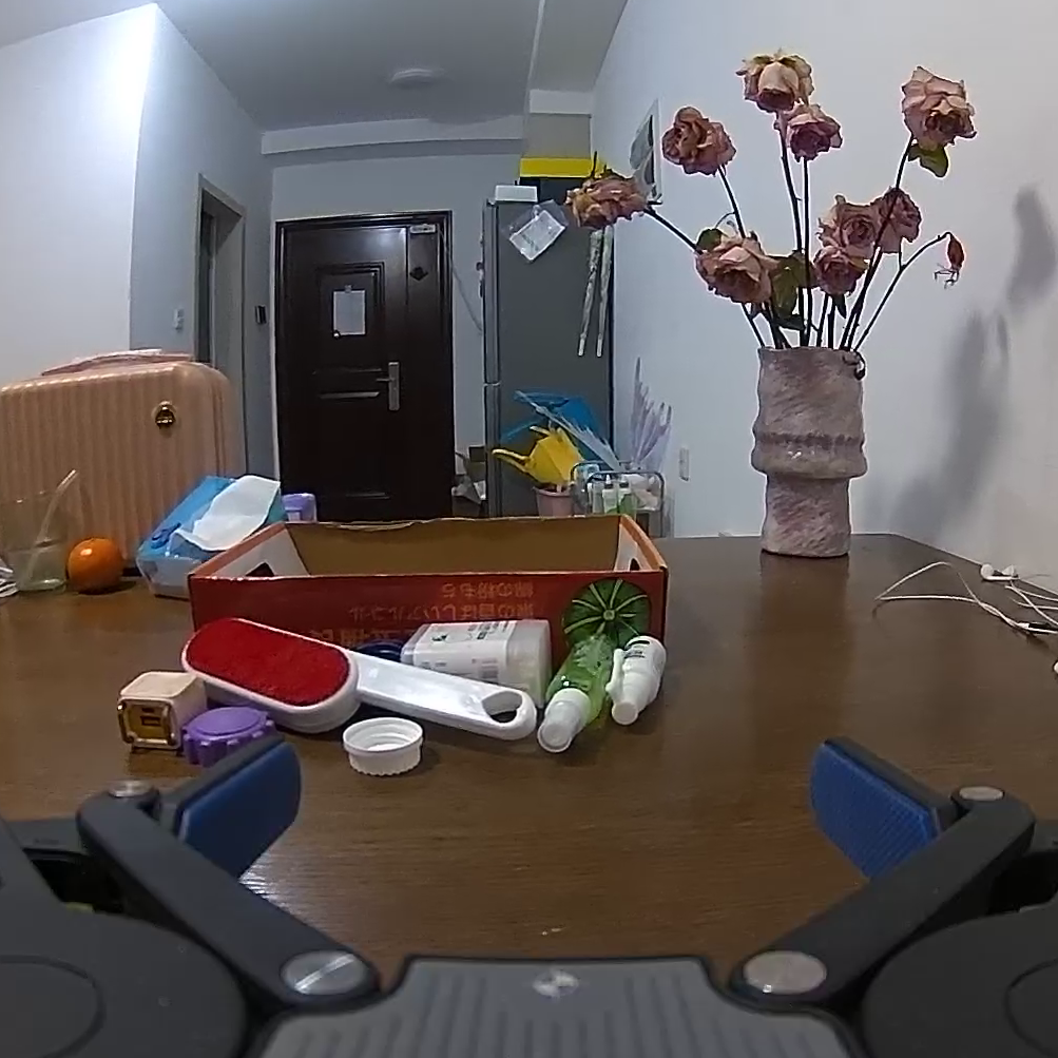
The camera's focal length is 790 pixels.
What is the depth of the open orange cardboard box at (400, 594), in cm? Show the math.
Actual size ≈ 32.6 cm
Endpoints: (190, 601), (669, 586)
Apparent size = √((669 - 190)² + (601 - 586)²) = 479 px
Distance from the camera = focal length × actual size / apparent size = 790 × 32.6 / 479 = 53.8 cm
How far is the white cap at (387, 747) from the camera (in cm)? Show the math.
Actual size ≈ 4.0 cm
Endpoints: (343, 747), (422, 747)
Apparent size = 422 - 343 = 79 px
Distance from the camera = focal length × actual size / apparent size = 790 × 4.0 / 79 = 40.0 cm
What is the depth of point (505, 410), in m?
3.360
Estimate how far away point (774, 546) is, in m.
0.892
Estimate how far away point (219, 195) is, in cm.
358.4
